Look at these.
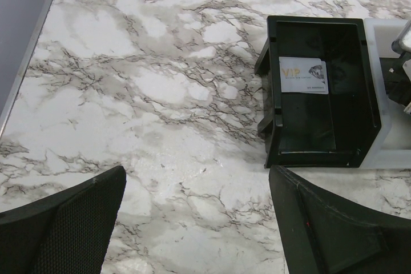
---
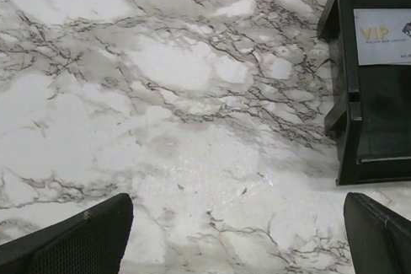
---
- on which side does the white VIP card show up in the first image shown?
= right
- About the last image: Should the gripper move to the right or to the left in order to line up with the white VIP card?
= right
